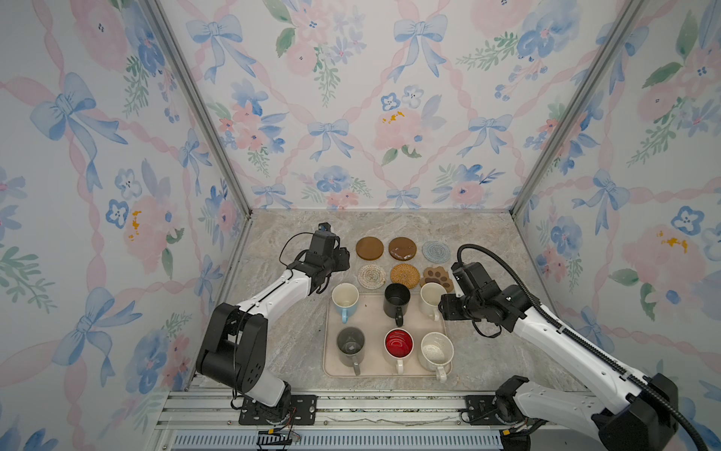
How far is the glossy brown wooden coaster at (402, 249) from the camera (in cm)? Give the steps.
Edge pixels: (389, 249), (416, 249)
True size ≈ 10.8 cm
Apparent size = 416 − 389 = 27 px
Focal length ≈ 280 px
Depth = focal length × true size ÷ apparent size = 280 × 10.8 ÷ 27 = 112.0 cm
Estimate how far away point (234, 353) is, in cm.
46.6
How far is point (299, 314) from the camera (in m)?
0.933
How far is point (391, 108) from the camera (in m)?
0.931
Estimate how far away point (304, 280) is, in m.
0.614
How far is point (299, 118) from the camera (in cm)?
95.0
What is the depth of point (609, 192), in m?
0.789
